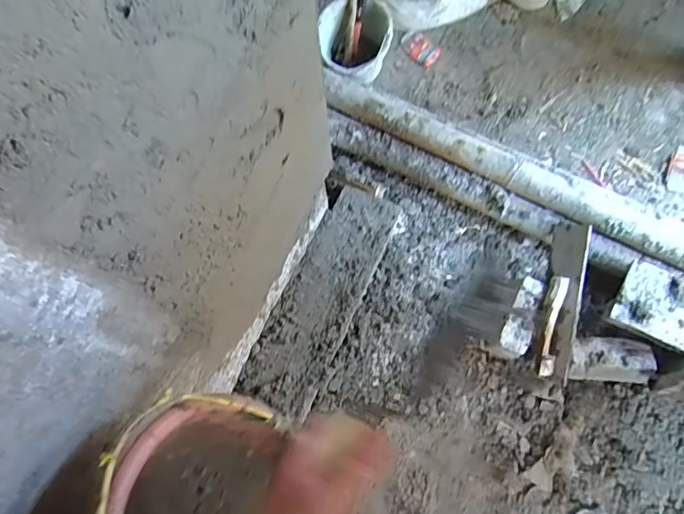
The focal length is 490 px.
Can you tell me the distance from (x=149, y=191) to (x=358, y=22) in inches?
49.64

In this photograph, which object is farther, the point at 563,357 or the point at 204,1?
the point at 563,357

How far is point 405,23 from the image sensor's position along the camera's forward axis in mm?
1613

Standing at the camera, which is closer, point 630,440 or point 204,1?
point 204,1

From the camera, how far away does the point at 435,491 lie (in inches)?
48.89

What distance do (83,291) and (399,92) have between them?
4.360ft

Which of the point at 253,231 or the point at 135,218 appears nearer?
the point at 135,218

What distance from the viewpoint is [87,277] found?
46.4 cm

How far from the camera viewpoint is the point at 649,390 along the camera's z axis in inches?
48.49

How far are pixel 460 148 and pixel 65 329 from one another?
107.0 centimetres

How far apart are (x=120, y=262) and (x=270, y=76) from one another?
0.309 m

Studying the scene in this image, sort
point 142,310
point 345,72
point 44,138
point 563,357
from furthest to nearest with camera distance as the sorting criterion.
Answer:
point 345,72, point 563,357, point 142,310, point 44,138

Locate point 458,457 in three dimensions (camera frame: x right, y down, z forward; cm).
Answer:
(30.2, 51.7, 126.2)

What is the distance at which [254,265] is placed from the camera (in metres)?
0.892

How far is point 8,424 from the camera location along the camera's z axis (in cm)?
44.6

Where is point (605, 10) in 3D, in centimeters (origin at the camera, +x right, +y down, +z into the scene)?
(88.0, -82.0, 162.9)

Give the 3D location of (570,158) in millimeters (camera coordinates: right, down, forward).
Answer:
(706, -304, 1509)

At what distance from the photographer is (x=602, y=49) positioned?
5.247ft

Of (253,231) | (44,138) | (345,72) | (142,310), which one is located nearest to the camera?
(44,138)

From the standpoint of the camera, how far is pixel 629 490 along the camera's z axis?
1219 mm

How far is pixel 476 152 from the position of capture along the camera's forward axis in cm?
128.5

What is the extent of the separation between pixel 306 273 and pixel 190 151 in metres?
0.798

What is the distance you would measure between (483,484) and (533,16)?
146.9 centimetres
